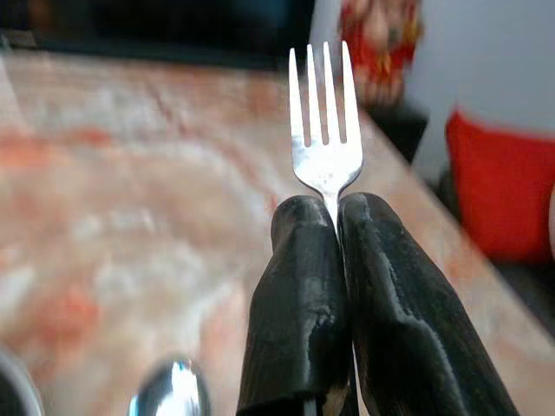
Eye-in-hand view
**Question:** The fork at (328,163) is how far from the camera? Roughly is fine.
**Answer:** 11 cm

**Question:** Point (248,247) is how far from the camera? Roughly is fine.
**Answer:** 31 cm

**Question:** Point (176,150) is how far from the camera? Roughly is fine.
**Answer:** 45 cm

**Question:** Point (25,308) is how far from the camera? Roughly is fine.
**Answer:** 24 cm

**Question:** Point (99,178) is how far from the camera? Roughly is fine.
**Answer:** 37 cm

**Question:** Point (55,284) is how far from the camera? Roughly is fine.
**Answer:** 25 cm

